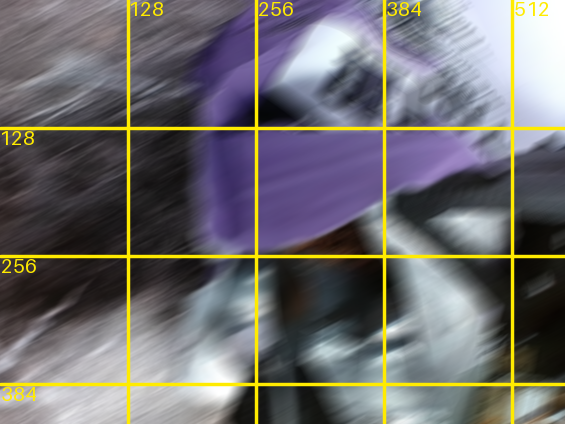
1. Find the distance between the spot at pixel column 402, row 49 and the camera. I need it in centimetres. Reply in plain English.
The spot at pixel column 402, row 49 lies at roughly 10.7 cm from the camera.
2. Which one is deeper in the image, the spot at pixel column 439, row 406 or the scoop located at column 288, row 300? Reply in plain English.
Of the scoop located at column 288, row 300 and the spot at pixel column 439, row 406, the one sitting further away is the spot at pixel column 439, row 406.
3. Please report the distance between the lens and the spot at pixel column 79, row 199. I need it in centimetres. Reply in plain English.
From the lens, the spot at pixel column 79, row 199 is about 13.9 cm away.
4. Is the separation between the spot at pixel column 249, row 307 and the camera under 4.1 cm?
No
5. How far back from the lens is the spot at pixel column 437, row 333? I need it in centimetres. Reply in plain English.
The camera's distance to the spot at pixel column 437, row 333 comes out to 13.2 cm.
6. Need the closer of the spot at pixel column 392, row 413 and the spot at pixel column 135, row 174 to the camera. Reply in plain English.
From the camera's viewpoint, the closer of the spot at pixel column 392, row 413 and the spot at pixel column 135, row 174 is the spot at pixel column 392, row 413.
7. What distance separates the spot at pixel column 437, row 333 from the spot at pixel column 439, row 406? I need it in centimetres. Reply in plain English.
Measured in 3D, the distance from the spot at pixel column 437, row 333 to the spot at pixel column 439, row 406 is 4.8 cm.
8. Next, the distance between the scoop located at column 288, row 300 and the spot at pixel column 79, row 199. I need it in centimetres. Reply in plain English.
A straight line from the scoop located at column 288, row 300 to the spot at pixel column 79, row 199 would be 12.1 cm long.
